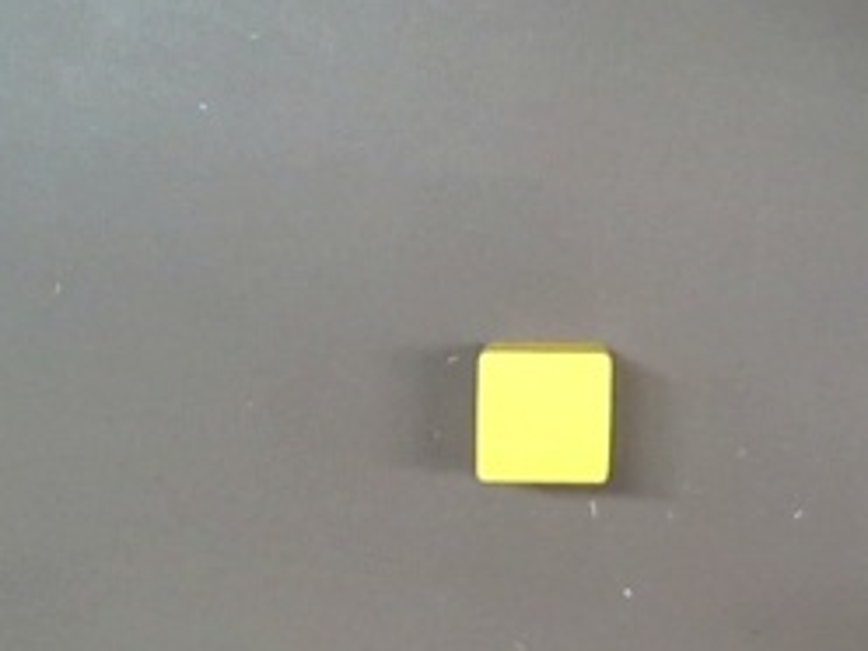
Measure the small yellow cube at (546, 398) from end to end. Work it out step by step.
Physical span ≈ 5.2 cm
Edges: (546, 344), (546, 481)
Span in the image = 481 − 344 = 137 px
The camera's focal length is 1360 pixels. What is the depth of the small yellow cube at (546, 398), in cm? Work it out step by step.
Depth = focal length × physical span ÷ span in the image = 1360 × 5.2 ÷ 137 = 51.6 cm
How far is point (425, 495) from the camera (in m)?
0.56
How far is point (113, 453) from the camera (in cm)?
56.3
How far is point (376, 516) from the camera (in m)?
0.56
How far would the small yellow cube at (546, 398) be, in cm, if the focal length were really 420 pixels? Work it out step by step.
Depth = focal length × physical span ÷ span in the image = 420 × 5.2 ÷ 137 = 15.9 cm
